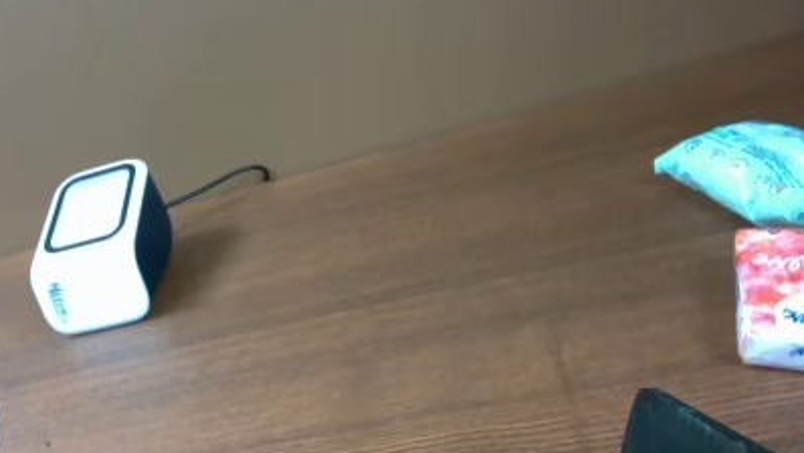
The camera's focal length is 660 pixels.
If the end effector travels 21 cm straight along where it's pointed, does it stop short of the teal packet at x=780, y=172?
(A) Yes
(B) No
(A)
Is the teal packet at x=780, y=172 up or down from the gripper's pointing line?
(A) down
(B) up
(A)
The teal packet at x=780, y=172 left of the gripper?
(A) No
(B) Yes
(A)
